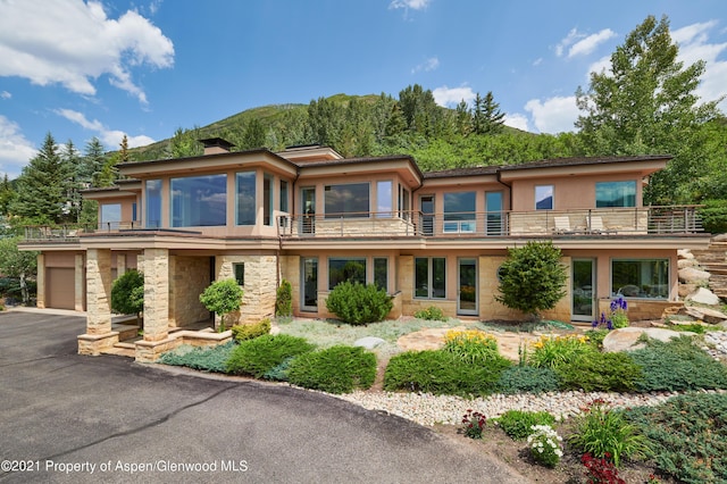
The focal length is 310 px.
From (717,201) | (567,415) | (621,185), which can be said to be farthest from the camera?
(717,201)

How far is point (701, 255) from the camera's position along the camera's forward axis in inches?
756

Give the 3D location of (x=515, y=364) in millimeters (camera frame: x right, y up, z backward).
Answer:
(4517, -3637, -9250)

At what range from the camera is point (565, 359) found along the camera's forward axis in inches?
349

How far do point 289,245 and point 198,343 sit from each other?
5631mm

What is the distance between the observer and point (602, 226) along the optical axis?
578 inches

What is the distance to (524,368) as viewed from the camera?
8.69 meters

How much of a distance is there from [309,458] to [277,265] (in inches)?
421

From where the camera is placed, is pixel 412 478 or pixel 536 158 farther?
pixel 536 158

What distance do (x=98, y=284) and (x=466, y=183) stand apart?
17930mm

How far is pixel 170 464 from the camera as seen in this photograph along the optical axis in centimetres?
559

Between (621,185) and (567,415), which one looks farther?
(621,185)

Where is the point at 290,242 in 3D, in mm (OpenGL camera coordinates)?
(-3568, -28, -15125)

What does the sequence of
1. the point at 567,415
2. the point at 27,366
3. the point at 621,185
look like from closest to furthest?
the point at 567,415, the point at 27,366, the point at 621,185

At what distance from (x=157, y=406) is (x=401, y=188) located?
44.6 ft

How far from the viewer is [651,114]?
25281 millimetres

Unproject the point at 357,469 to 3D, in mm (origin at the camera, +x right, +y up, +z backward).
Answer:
(-109, -3965, -5406)

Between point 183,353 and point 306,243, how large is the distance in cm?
664

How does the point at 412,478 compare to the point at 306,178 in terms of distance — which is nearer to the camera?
the point at 412,478

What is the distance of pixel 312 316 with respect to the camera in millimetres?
15742

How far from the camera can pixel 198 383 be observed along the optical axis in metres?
9.12

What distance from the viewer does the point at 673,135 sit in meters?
23.8

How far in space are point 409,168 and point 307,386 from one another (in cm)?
1081
